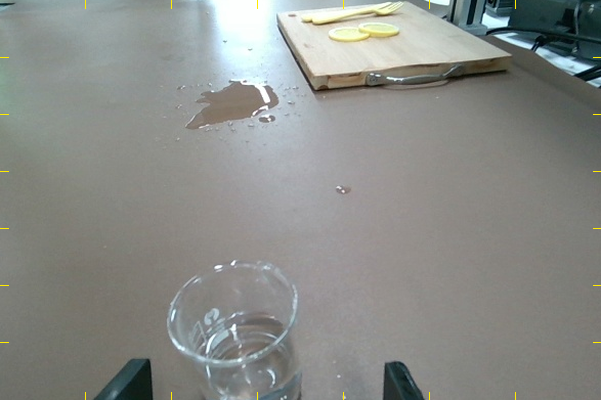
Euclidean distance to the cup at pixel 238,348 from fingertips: 0.041 m
